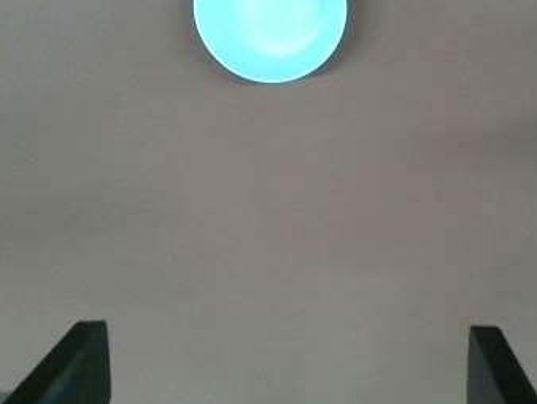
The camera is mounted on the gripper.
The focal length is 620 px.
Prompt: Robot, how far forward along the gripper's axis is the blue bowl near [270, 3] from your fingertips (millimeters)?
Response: 370 millimeters

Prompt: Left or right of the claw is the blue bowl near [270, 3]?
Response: left

